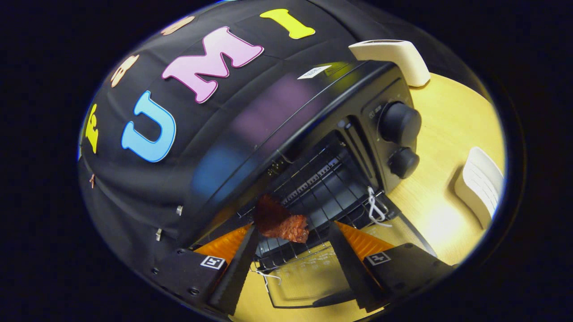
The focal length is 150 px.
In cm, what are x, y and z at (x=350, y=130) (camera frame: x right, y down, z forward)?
(3.8, -2.7, 8.7)

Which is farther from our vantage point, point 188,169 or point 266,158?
point 188,169

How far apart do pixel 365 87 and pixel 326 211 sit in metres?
0.192

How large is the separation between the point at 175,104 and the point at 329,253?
0.717 meters

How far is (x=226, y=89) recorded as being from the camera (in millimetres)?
444

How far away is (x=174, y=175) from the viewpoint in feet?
1.808

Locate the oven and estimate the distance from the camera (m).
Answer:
(313,134), 0.077 m

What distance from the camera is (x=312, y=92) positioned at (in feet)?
0.311

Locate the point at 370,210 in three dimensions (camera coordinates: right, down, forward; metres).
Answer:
(0.095, 0.060, 0.151)

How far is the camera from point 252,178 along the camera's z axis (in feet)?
0.285

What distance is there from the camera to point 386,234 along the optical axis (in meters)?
0.153

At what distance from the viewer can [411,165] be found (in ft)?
0.364

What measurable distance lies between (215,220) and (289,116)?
0.361ft

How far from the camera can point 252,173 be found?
86mm

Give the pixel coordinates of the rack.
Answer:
[322, 188]

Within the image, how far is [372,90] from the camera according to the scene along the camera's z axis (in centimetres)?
6.8

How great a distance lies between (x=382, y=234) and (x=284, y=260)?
0.156 m

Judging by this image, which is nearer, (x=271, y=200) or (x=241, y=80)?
(x=271, y=200)

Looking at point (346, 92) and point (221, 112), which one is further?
point (221, 112)
